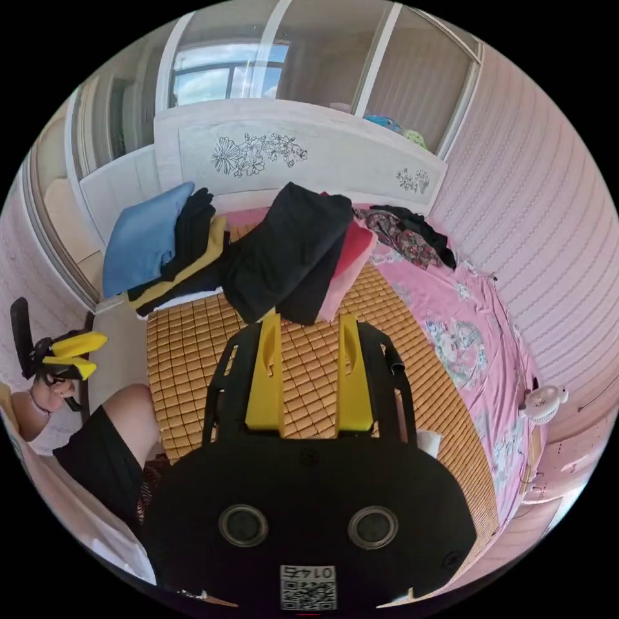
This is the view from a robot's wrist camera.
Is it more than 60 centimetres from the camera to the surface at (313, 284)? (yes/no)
No
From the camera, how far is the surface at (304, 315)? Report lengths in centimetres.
45.8 centimetres
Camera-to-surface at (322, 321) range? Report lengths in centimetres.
49.5 centimetres
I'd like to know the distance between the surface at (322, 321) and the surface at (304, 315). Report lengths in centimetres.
6.4 centimetres
